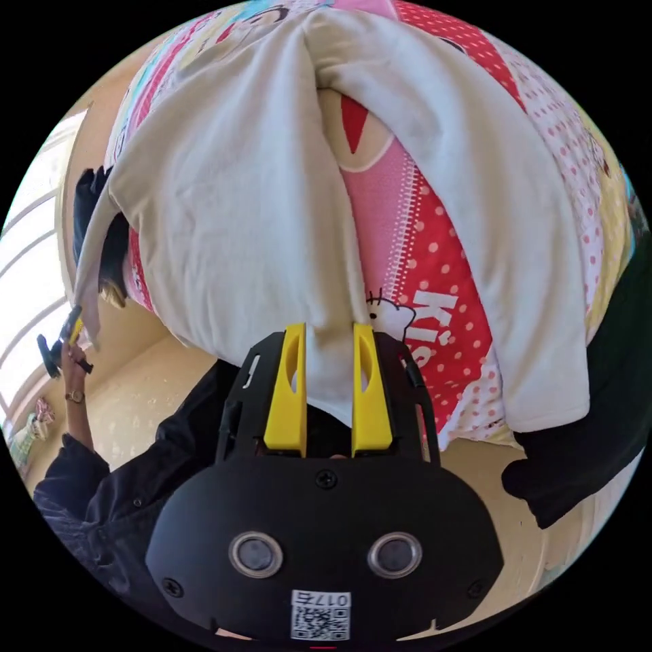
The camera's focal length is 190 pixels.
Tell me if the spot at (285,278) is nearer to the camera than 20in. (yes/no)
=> yes
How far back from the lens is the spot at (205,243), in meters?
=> 0.207m
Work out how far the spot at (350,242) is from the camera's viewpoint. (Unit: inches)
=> 5.6in
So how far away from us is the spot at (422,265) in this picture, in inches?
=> 5.2in
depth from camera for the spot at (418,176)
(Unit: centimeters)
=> 10.5cm
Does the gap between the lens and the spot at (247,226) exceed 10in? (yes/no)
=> no
